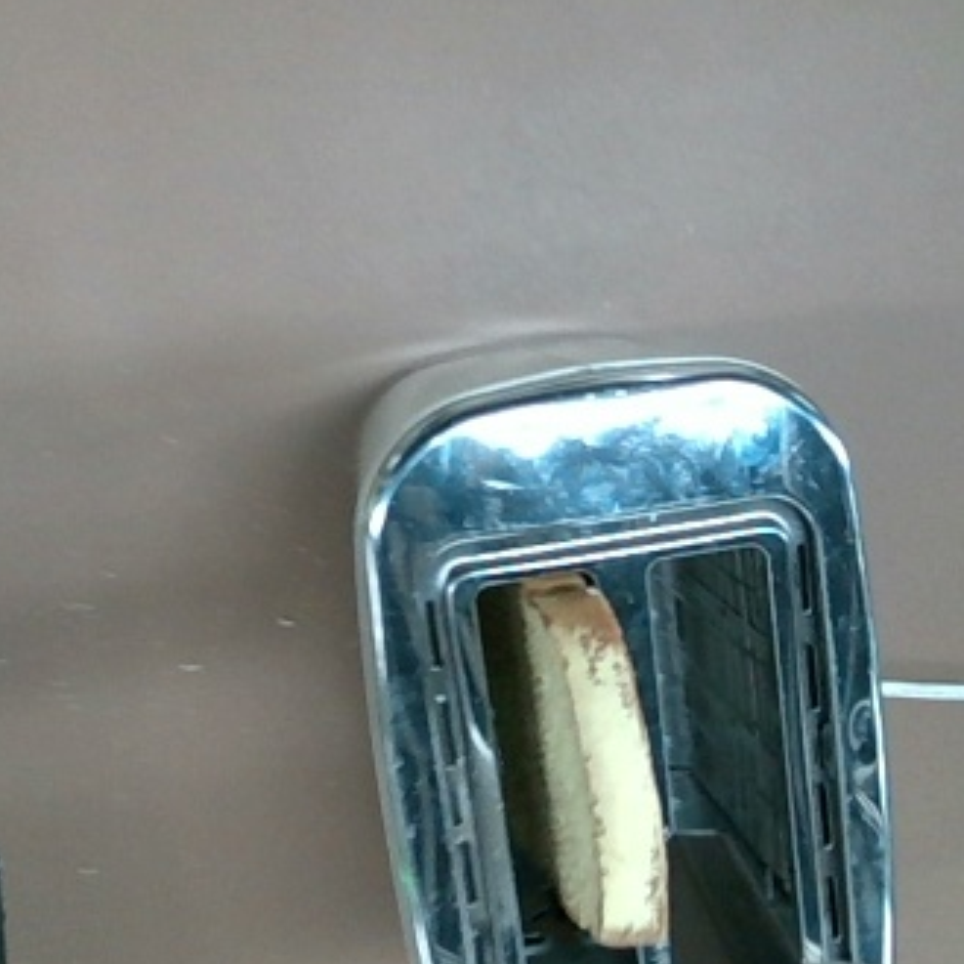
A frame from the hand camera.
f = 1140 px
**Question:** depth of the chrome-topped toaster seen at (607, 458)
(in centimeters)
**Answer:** 33.2 centimeters.

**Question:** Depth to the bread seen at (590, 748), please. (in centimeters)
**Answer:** 32.3 centimeters.

